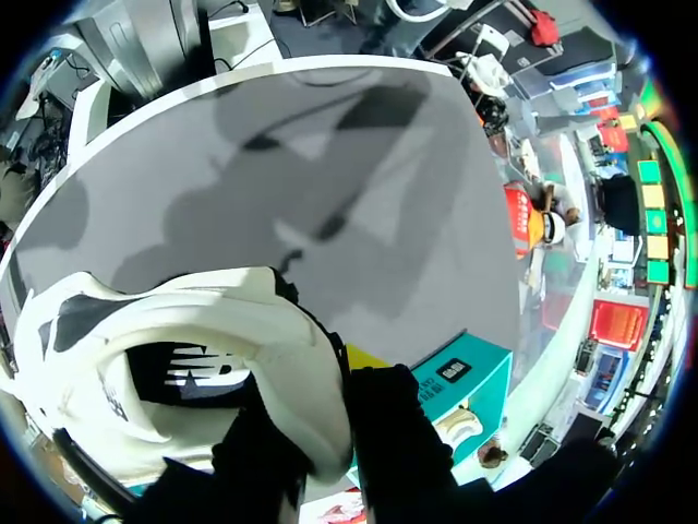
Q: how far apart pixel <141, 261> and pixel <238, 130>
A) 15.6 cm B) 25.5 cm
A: B) 25.5 cm
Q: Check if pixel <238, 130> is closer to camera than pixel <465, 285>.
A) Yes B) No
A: A) Yes
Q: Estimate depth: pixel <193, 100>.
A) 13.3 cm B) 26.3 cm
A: B) 26.3 cm
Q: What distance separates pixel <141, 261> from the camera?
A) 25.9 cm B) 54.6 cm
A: A) 25.9 cm
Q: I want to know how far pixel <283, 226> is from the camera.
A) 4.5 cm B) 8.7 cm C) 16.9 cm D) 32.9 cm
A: D) 32.9 cm
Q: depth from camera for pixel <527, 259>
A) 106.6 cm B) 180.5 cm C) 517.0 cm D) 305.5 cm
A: B) 180.5 cm
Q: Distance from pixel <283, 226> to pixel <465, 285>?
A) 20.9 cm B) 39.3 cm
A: B) 39.3 cm
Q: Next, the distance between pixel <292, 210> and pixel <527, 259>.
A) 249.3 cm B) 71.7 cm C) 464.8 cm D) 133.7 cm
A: A) 249.3 cm
